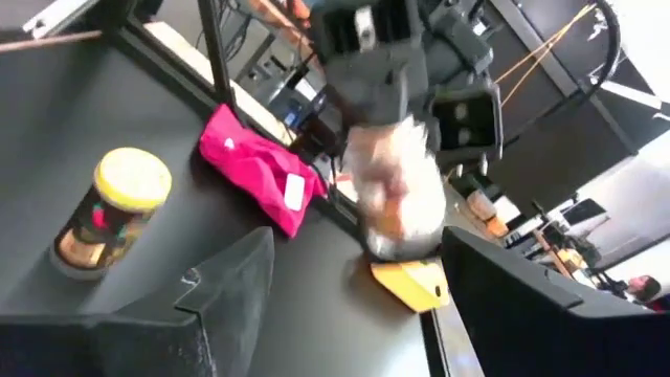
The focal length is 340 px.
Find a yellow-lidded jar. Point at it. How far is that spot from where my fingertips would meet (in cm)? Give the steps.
Where the fingertips would meet: at (366, 244), depth: about 10.9 cm
Yellow-lidded jar: at (129, 192), depth: about 23.7 cm
Forward = object depth - fingertip depth = 23.7 - 10.9 = 12.8 cm
Right of the fingertips: about -15.3 cm
Down from the fingertips: about -1.4 cm
Distance = sqrt(forward^2 + right^2 + down^2) = sqrt(12.8^2 + (-15.3)^2 + (-1.4)^2) = 20.0 cm
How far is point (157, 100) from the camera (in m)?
0.51
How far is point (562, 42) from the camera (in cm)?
411.5
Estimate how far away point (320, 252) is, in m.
0.55
